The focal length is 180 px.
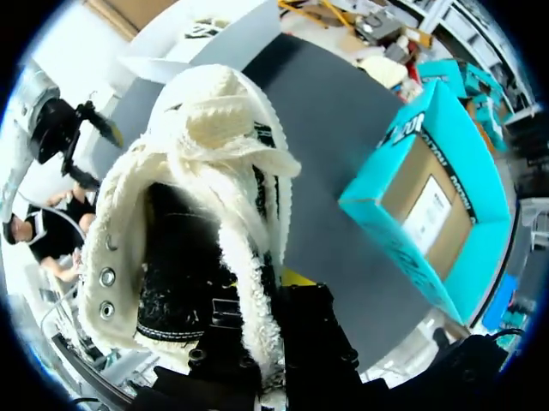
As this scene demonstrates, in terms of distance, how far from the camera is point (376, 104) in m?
0.314

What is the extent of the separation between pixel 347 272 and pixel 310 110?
33.1 cm

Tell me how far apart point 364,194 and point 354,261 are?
0.571ft

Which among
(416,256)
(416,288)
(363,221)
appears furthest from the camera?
(416,288)

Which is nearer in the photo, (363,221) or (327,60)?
(363,221)

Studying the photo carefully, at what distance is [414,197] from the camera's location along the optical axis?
301 millimetres

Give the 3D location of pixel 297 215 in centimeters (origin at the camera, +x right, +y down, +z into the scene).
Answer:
(4.2, 2.4, 32.9)

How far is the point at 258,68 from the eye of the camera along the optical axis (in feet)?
1.113

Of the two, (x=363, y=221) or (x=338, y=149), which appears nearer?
(x=363, y=221)

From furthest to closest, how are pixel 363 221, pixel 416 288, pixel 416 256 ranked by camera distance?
pixel 416 288 > pixel 363 221 > pixel 416 256

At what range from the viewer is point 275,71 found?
0.336 metres

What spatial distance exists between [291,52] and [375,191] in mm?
395

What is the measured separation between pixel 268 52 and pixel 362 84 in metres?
0.239

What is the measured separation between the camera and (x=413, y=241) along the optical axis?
300mm

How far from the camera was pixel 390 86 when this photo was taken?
845mm

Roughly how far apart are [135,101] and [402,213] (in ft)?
2.561

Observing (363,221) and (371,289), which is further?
(371,289)

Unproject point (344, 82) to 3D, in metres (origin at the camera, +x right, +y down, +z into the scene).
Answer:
(0.158, -0.269, 0.321)

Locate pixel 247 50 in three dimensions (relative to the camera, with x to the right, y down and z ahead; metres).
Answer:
(-0.060, -0.344, 0.303)

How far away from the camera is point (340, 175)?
0.321 meters

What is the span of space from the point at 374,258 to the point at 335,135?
0.255 m

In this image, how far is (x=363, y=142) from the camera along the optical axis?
12.48 inches

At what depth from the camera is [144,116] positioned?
0.369m
